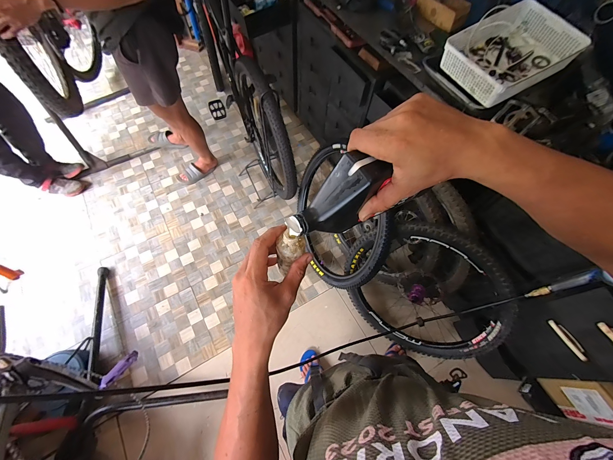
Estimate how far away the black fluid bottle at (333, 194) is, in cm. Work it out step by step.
Endpoints: (368, 155), (298, 235)
Actual size ≈ 12.7 cm
Size in pixels = √((368 − 298)² + (235 − 155)²) = 106 px
Focal length ≈ 260 px
Depth = focal length × actual size / size in pixels = 260 × 12.7 / 106 = 31.2 cm
